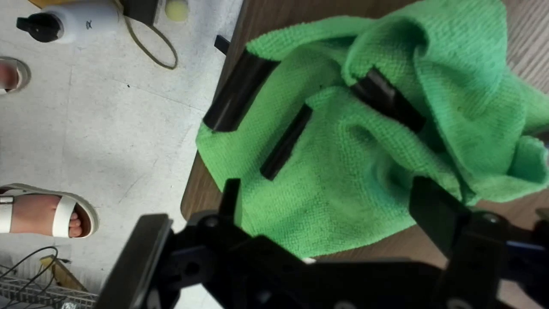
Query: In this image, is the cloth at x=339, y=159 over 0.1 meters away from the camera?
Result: yep
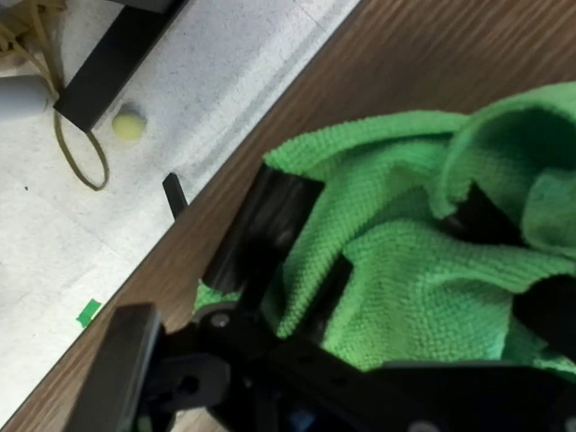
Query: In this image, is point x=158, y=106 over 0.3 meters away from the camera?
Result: yep
